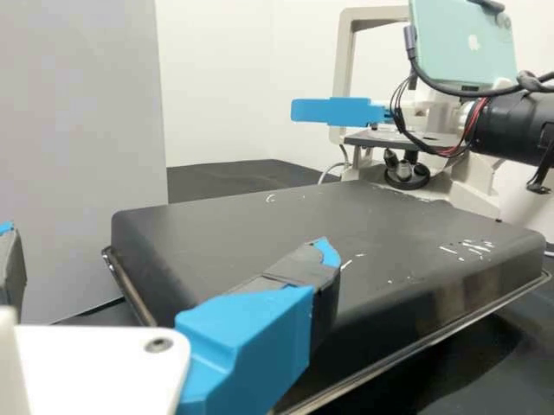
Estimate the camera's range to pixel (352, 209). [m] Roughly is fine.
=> Estimated at 0.43 m.
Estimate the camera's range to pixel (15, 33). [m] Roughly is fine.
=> Estimated at 0.34 m.
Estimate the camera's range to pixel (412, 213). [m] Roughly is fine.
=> Estimated at 0.42 m.
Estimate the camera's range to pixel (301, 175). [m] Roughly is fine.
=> Estimated at 1.23 m.
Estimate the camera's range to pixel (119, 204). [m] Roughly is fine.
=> Estimated at 0.43 m.
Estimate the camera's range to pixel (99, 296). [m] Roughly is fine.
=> Estimated at 0.44 m.
